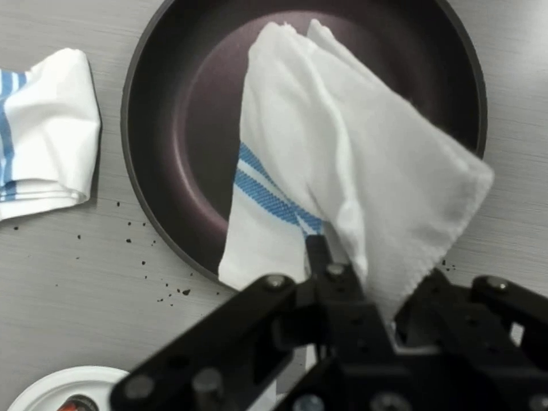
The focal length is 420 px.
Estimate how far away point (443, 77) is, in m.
0.390
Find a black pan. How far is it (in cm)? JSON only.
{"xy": [403, 35], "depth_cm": 38.9}
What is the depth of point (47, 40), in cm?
42.6
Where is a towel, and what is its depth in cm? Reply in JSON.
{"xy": [13, 119], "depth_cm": 39.8}
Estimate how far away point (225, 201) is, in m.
0.425
